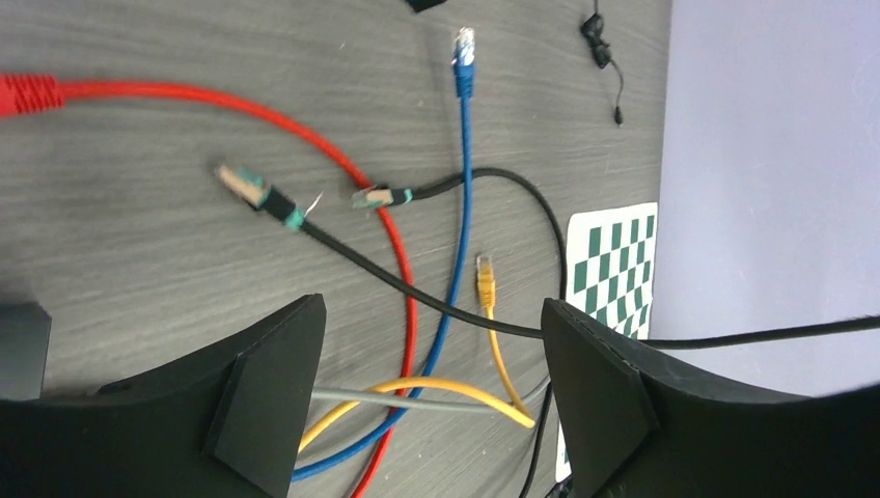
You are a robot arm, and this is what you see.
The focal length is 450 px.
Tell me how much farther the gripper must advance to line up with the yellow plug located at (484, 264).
15.0 cm.
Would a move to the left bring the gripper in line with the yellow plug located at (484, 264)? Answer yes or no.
no
